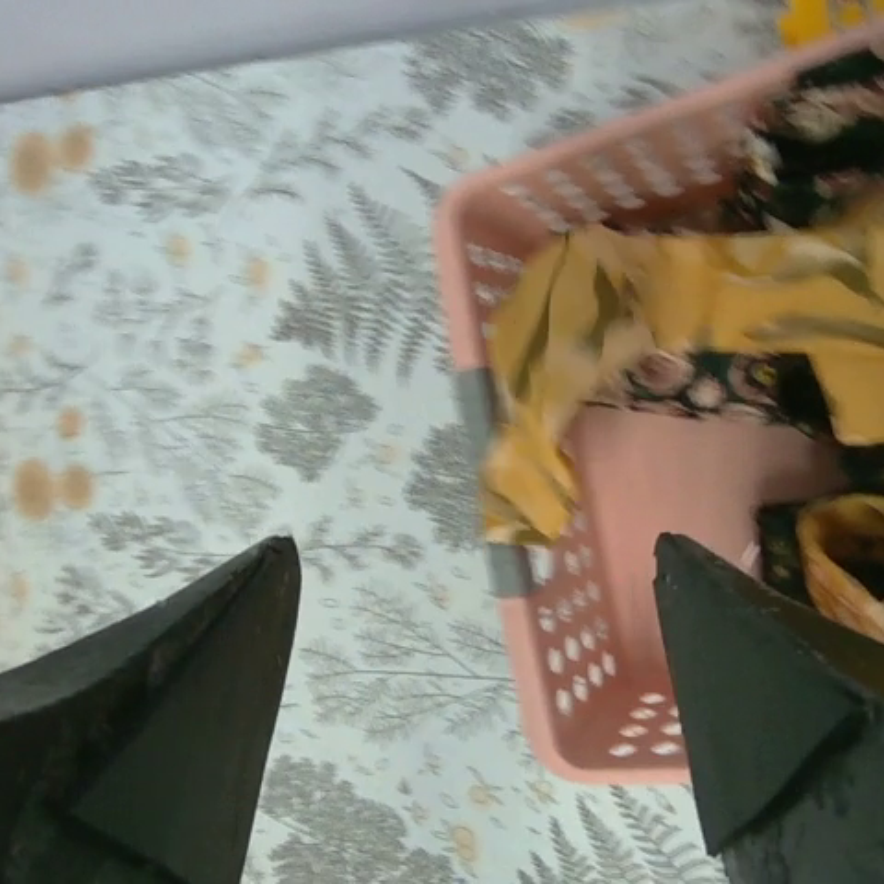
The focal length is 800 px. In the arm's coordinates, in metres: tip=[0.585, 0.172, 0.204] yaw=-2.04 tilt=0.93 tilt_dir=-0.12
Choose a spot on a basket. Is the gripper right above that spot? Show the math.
Basket: at (575, 645)
Spot straight below the gripper: (680, 484)
Gap right in the picture ≈ -0.030 m
Gap up in the picture ≈ -0.058 m
Picture right, in the arm's axes = (cos(yaw), sin(yaw)) = (cos(-2.04), sin(-2.04)) = (-0.452, -0.892)
Picture up, in the arm's axes = (-sin(yaw), cos(yaw)) = (0.892, -0.452)
Move = gap right × picture right + gap up × picture up = -0.030 × (-0.452, -0.892) + (-0.058) × (0.892, -0.452) = (-0.038, 0.053) m
Goal = tip + move = (0.585, 0.172) + (-0.038, 0.053) = (0.547, 0.225) m
Distance to move = √((-0.038)² + 0.053²) = 0.065 m
Lined up (within 0.02 m)? 0.065 ≥ 0.02, so no
